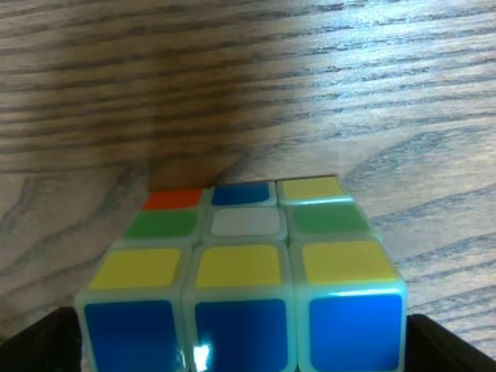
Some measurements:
range to the coloured puzzle cube from gripper tips: 30 mm.
